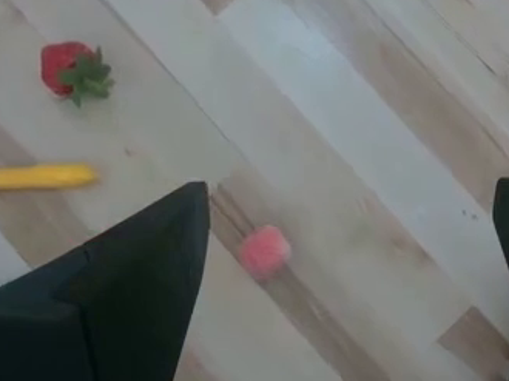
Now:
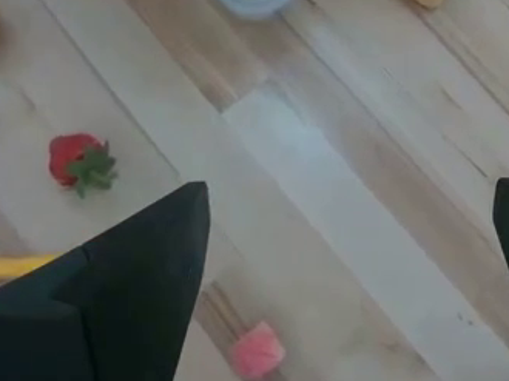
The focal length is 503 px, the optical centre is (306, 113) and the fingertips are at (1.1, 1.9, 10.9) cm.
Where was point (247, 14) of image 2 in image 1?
out of view
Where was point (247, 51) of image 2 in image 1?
out of view
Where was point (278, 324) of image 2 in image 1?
[284, 223]
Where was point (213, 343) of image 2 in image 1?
[222, 244]
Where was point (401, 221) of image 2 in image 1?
[407, 121]
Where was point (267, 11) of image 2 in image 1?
out of view
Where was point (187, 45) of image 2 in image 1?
out of view
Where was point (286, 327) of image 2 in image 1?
[292, 225]
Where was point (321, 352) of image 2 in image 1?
[327, 247]
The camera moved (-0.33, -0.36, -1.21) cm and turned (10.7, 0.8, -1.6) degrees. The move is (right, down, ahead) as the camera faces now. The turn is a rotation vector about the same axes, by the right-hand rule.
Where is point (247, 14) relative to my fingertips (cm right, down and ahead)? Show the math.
Match in image 1: out of view, so can't triangulate
Depth by eye ≈ 29.9 cm
Right of the camera = (x - centre x) × depth / focal length = (247 - 306) × 29.9 / 503 = -3.5 cm
Down from the camera = (y - centre y) × depth / focal length = (14 - 113) × 29.9 / 503 = -5.9 cm
From the fingertips = (right, down, depth) - fingertips = (-3.5, -5.9, 29.9) - (1.1, 1.9, 10.9) = (-4.6, -7.8, 19.0) cm
Between the fingers? no
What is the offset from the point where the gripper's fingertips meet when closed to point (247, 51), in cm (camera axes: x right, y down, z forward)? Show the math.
Match in image 1: out of view, so can't triangulate
Depth by eye ≈ 34.6 cm
Right of the camera = (x - centre x) × depth / focal length = (247 - 306) × 34.6 / 503 = -4.1 cm
Down from the camera = (y - centre y) × depth / focal length = (51 - 113) × 34.6 / 503 = -4.3 cm
From the fingertips = (right, down, depth) - fingertips = (-4.1, -4.3, 34.6) - (1.1, 1.9, 10.9) = (-5.2, -6.2, 23.7) cm
Between the fingers? no
